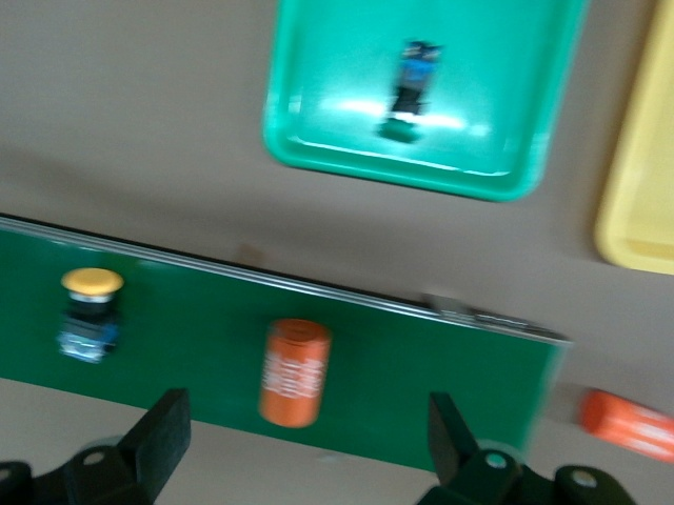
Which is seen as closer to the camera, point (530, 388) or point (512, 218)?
point (530, 388)

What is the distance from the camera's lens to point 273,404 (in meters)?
0.339

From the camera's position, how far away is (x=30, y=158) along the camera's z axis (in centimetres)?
41.3

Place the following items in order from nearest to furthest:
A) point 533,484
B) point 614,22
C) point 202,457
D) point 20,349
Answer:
point 533,484 → point 614,22 → point 20,349 → point 202,457

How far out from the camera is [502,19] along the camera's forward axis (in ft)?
1.180

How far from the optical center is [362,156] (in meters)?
0.391

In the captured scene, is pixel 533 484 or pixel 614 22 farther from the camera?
pixel 614 22

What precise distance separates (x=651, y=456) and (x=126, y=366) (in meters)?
0.526

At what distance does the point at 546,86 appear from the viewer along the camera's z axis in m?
0.354

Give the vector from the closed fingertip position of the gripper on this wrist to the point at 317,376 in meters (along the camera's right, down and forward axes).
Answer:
(-0.008, 0.042, 0.174)

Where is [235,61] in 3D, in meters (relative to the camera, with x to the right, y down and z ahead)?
(-0.098, -0.182, 0.381)

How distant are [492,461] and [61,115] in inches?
18.74

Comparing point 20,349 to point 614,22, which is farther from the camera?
point 20,349

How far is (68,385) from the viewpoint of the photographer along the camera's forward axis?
38.7 centimetres

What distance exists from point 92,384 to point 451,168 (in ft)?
1.311

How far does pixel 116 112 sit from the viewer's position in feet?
1.307

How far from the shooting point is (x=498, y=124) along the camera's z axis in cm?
37.8

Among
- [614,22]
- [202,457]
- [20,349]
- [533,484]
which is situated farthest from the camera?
[202,457]

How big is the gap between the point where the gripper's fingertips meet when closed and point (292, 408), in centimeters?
18.6

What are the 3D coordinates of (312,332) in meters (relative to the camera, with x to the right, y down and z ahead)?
(-0.023, 0.066, 0.341)

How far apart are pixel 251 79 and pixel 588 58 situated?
1.006ft

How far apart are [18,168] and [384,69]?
0.385m

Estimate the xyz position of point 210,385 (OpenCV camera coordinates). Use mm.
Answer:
(-121, 122, 378)

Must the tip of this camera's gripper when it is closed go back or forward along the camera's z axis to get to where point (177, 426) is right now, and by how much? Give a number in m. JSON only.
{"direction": "back", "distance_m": 0.025}

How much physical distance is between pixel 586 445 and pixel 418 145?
37.4 cm

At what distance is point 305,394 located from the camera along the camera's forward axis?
335mm

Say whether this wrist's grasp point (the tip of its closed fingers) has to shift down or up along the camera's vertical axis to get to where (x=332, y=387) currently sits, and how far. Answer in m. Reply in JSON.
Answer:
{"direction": "down", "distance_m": 0.062}
